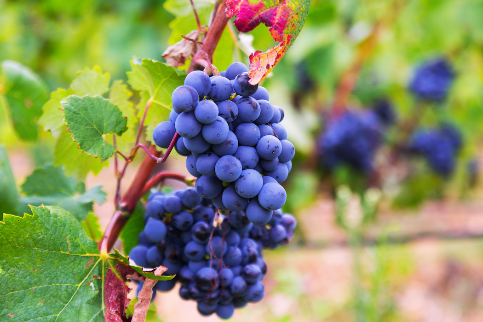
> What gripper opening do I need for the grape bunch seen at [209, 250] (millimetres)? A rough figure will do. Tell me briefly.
I'd say 74 mm.
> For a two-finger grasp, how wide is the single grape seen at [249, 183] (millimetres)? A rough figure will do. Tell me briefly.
The single grape seen at [249, 183]: about 14 mm.
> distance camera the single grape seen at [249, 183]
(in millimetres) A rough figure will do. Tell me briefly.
Roughly 218 mm from the viewpoint.
